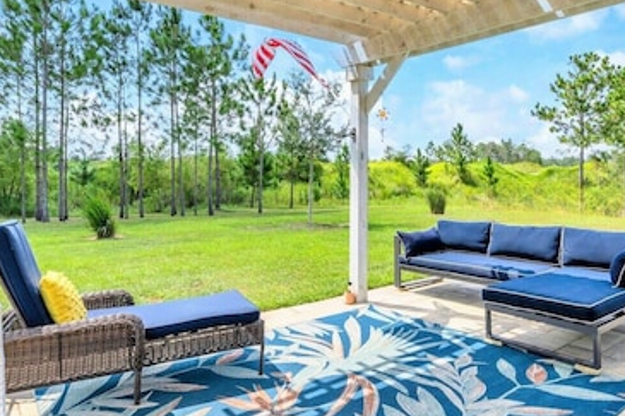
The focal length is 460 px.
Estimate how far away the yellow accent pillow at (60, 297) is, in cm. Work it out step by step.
Endpoints: (49, 271), (73, 322)
True size ~ 33.7 cm
Size in pixels = sqrt((73 - 49)**2 + (322 - 271)**2) = 56 px
Distance = focal length * true size / size in pixels = 460 * 33.7 / 56 = 276.8 cm
